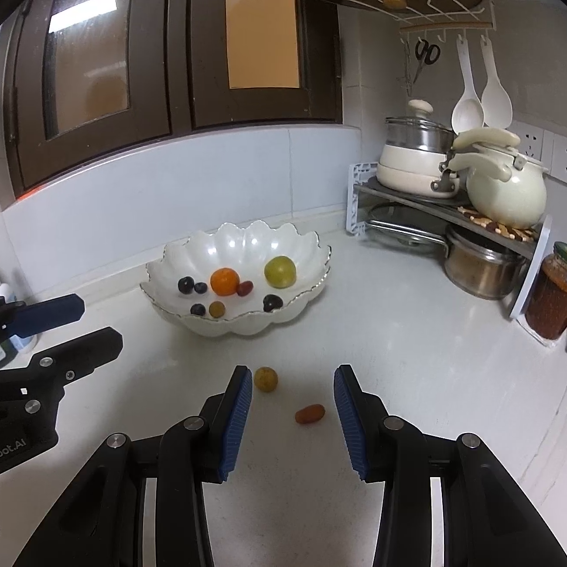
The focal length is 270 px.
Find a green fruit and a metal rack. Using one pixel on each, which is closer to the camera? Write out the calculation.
Green fruit: at (280, 270), depth ≈ 39.7 cm
Metal rack: at (362, 174), depth ≈ 50.7 cm
Depths: 39.7 < 50.7
Answer: green fruit
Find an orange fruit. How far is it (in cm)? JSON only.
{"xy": [224, 282], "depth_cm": 39.6}
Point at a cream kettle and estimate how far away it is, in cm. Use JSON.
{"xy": [505, 170], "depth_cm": 24.0}
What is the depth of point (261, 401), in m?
0.268
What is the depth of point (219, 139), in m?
0.407
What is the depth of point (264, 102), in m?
0.454
